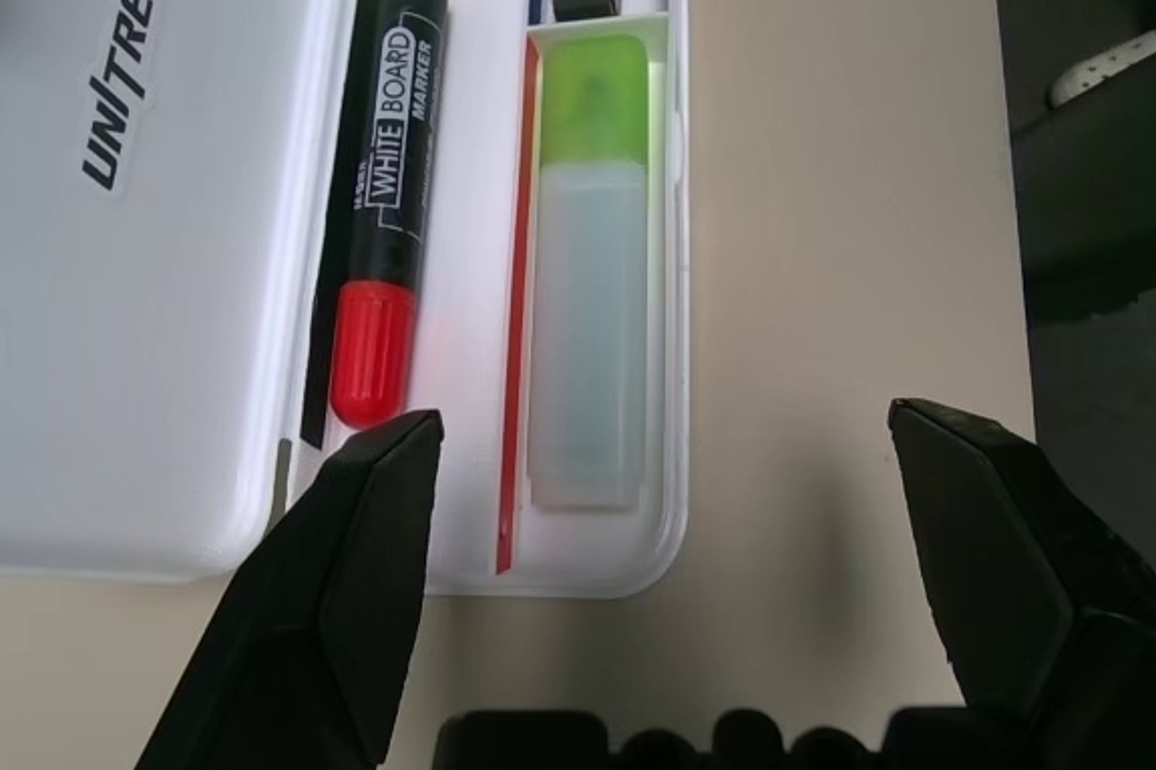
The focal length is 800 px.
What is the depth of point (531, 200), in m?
0.19
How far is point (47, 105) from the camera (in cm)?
14.3
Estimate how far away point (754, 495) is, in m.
0.17
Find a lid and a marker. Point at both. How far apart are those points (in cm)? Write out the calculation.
Lid: pixel (149, 57), depth ≈ 16.2 cm
Marker: pixel (376, 298), depth ≈ 18.1 cm
Offset across the image ≈ 6.3 cm
Depth offset = 18.1 − 16.2 = 1.9 cm
Total distance = √(offset across the image² + depth offset²) = √(6.3² + 1.9²) = 6.6 cm
